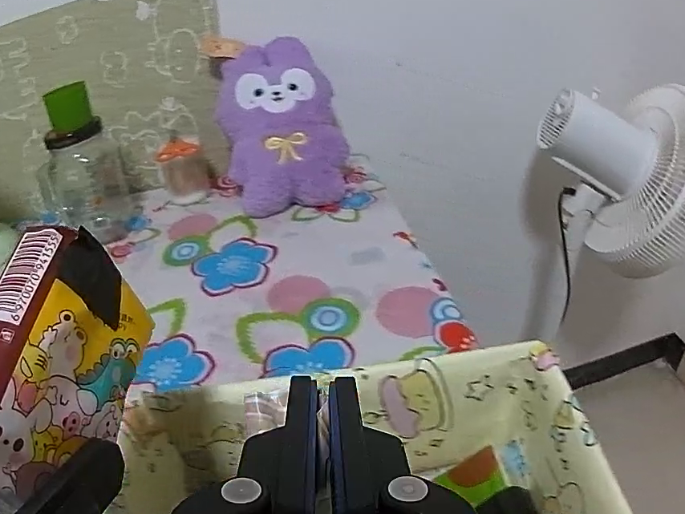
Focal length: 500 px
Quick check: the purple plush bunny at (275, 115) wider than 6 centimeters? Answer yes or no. yes
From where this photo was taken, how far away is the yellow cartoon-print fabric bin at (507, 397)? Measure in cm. 22.4 centimeters or so.
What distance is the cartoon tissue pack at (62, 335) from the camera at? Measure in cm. About 11.1 centimeters.
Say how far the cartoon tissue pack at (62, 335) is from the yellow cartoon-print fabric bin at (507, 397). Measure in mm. Approximately 199 millimeters.
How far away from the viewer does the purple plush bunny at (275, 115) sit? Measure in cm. 52.8 centimeters, roughly.
